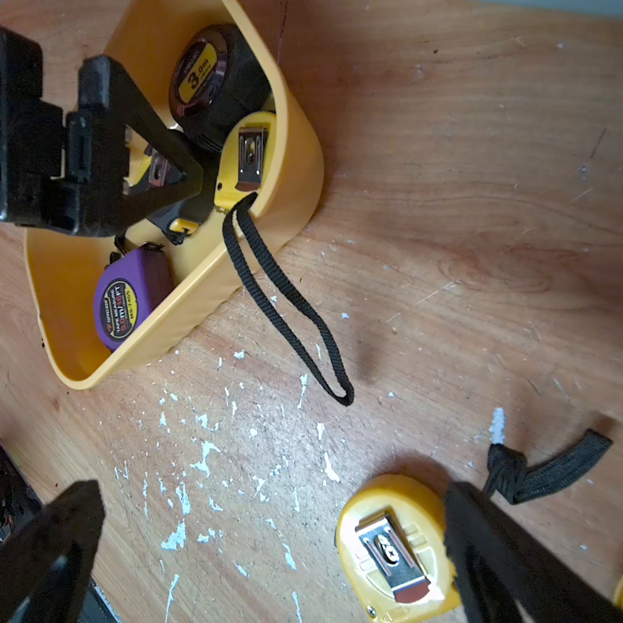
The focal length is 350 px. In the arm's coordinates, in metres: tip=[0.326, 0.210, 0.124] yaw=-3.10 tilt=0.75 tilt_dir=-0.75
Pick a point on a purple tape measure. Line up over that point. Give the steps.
Purple tape measure: at (126, 302)
Where the gripper would land: (392, 415)
Gap right in the picture ≈ -0.186 m
Gap up in the picture ≈ 0.059 m
Picture right, in the arm's axes = (cos(yaw), sin(yaw)) = (cos(-3.10), sin(-3.10)) = (-0.999, -0.042)
Picture up, in the arm's axes = (-sin(yaw), cos(yaw)) = (0.042, -0.999)
Move = gap right × picture right + gap up × picture up = -0.186 × (-0.999, -0.042) + 0.059 × (0.042, -0.999) = (0.188, -0.051) m
New position = tip + move = (0.326, 0.210) + (0.188, -0.051) = (0.514, 0.159) m
Length of the move = √(0.188² + (-0.051)²) = 0.195 m
Already lined up (within 0.02 m)? 0.195 ≥ 0.02, so no
